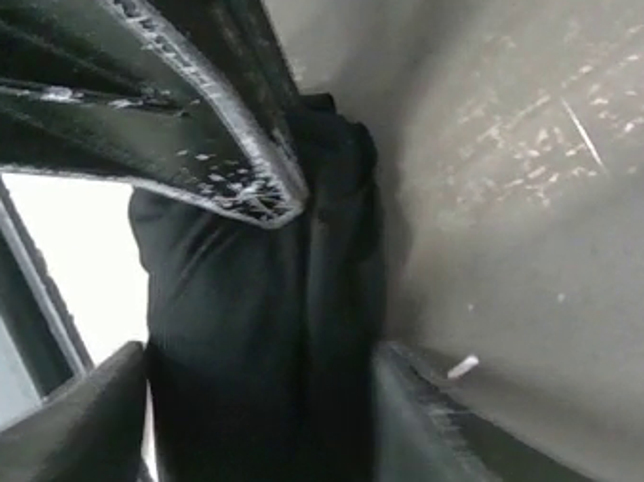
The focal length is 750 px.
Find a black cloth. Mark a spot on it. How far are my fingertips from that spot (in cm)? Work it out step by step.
Where the fingertips would meet: at (261, 357), depth ≈ 14.9 cm
Black cloth: at (265, 317), depth ≈ 13.5 cm
Forward = object depth - fingertip depth = 13.5 - 14.9 = -1.4 cm
Right of the fingertips ≈ 0.1 cm
Down from the fingertips ≈ -0.9 cm
Straight-line distance = √(forward² + right² + down²) = √((-1.4)² + 0.1² + (-0.9)²) = 1.7 cm
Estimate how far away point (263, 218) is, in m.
0.14
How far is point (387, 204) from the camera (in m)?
0.14
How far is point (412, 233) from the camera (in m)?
0.14
